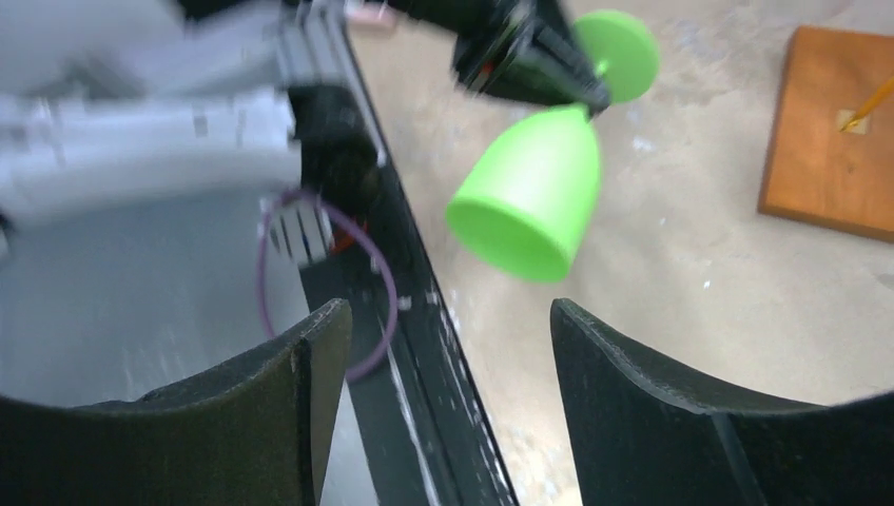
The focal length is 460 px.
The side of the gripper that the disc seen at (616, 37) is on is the right.
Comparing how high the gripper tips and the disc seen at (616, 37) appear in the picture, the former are lower.
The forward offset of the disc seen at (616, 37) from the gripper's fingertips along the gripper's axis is 22.1 centimeters.
